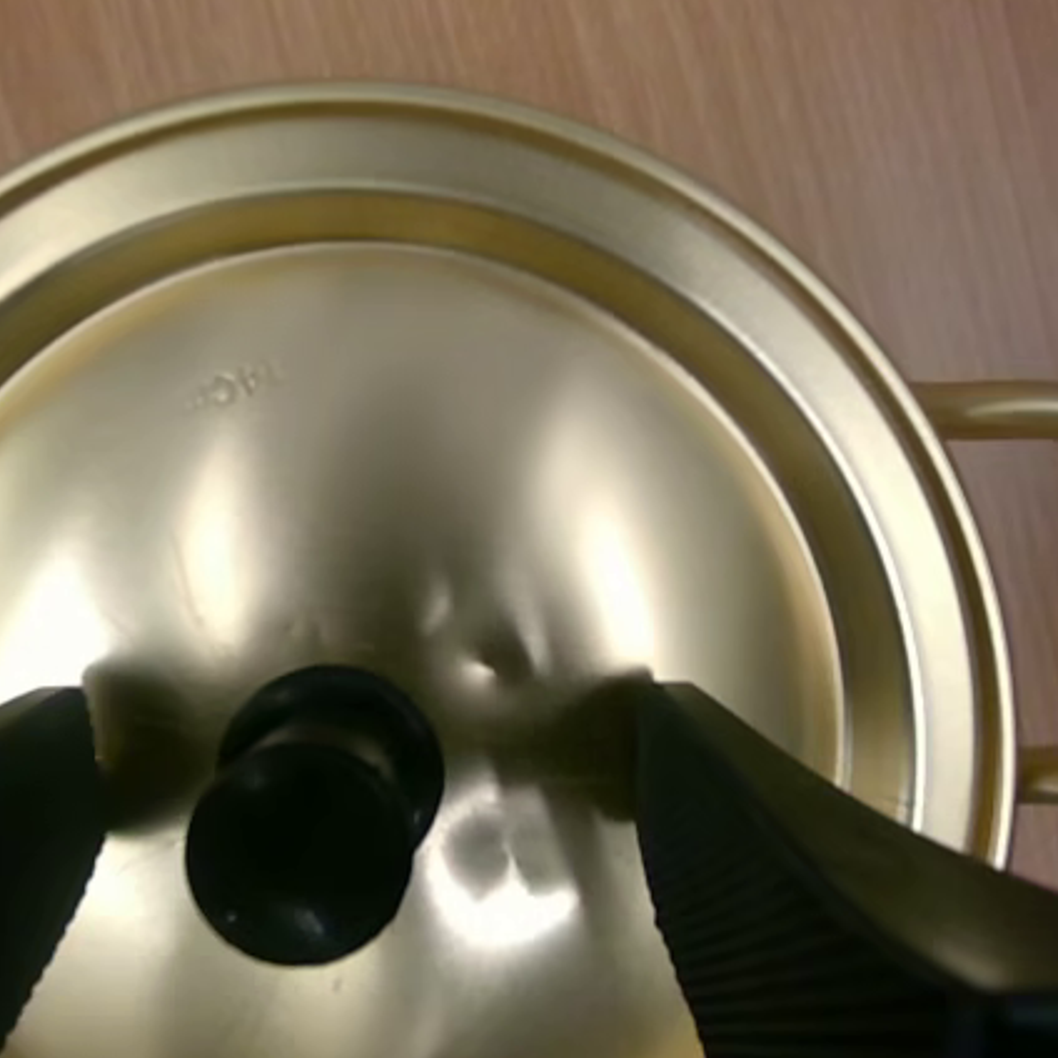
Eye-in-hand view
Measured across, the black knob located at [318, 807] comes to 2 centimetres.
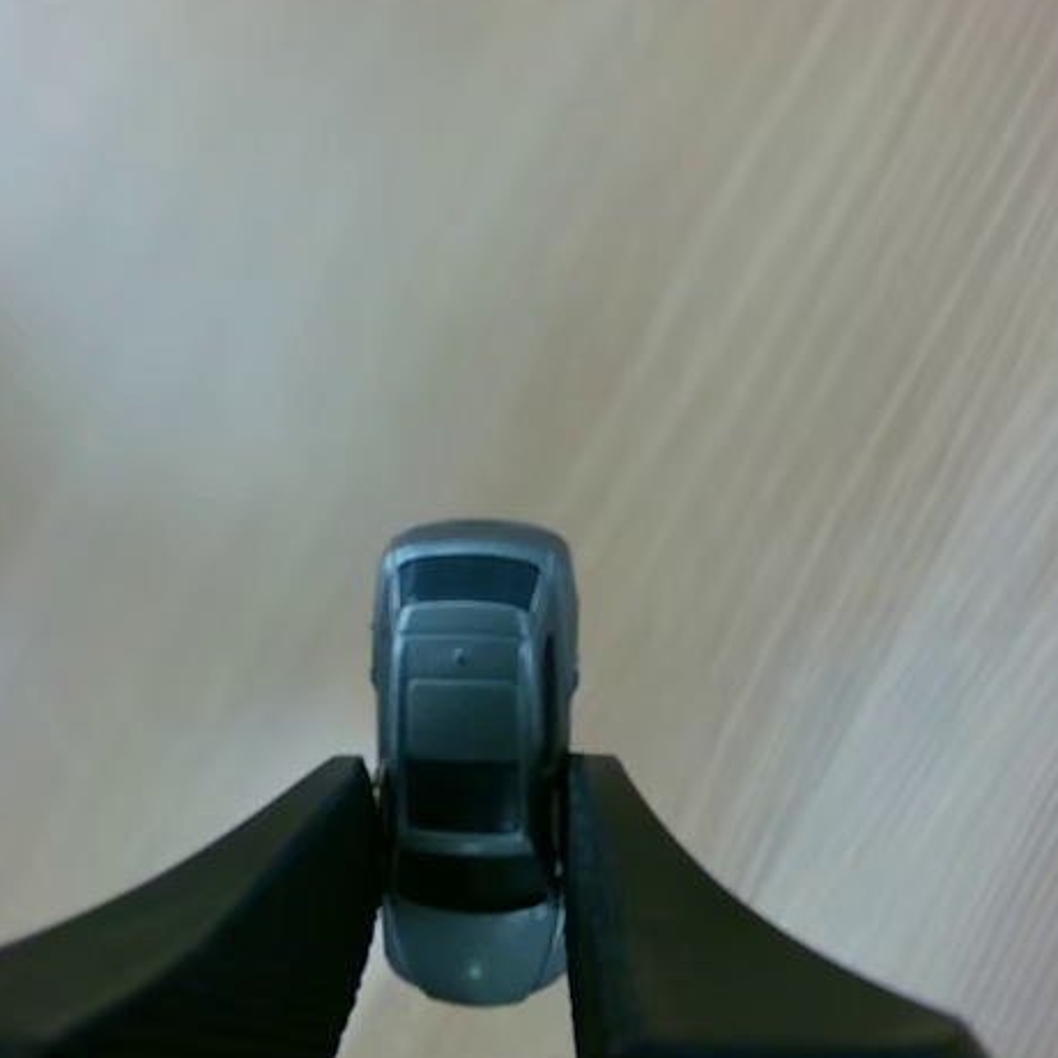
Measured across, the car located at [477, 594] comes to 2 centimetres.
